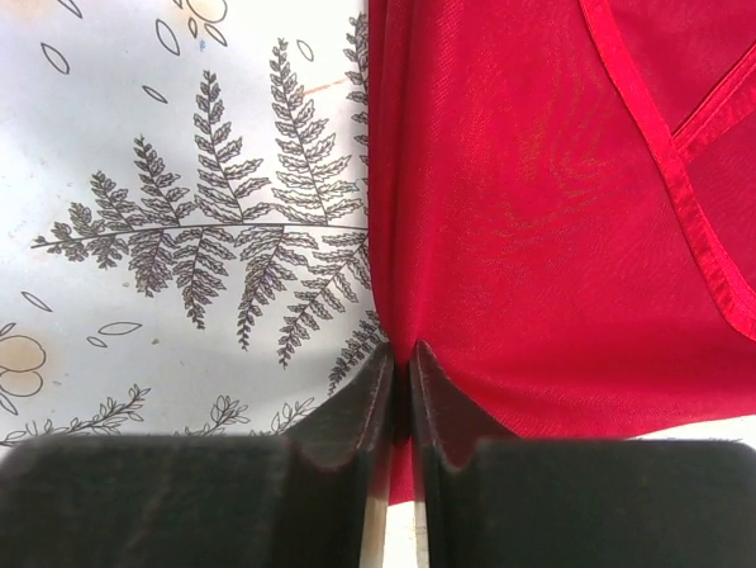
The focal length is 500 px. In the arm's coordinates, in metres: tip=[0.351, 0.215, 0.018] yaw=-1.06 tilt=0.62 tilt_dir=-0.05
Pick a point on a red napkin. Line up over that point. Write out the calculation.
Red napkin: pixel (589, 176)
Spot straight below the gripper: (401, 353)
Offset right in the picture ≈ 0.061 m
Offset up in the picture ≈ 0.050 m
Picture right, in the arm's axes = (cos(yaw), sin(yaw)) = (cos(-1.06), sin(-1.06)) = (0.489, -0.872)
Picture up, in the arm's axes = (-sin(yaw), cos(yaw)) = (0.872, 0.489)
Move = offset right × picture right + offset up × picture up = 0.061 × (0.489, -0.872) + 0.050 × (0.872, 0.489) = (0.073, -0.029) m
New position = tip + move = (0.351, 0.215) + (0.073, -0.029) = (0.424, 0.186) m
Length of the move = √(0.073² + (-0.029)²) = 0.079 m
Already lined up (within 0.02 m)? 0.079 ≥ 0.02, so no
